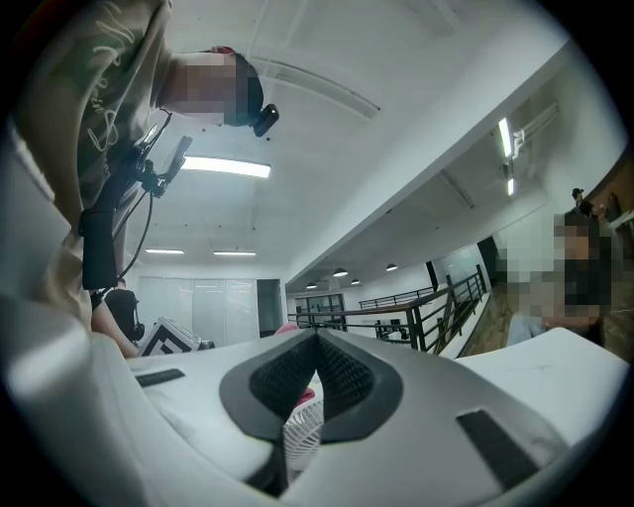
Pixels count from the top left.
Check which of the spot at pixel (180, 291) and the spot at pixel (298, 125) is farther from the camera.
The spot at pixel (180, 291)

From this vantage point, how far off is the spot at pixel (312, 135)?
204 cm

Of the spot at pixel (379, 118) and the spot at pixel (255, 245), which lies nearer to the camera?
The spot at pixel (379, 118)

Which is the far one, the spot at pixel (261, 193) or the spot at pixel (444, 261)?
The spot at pixel (444, 261)

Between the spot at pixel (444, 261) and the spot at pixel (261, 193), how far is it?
765 cm

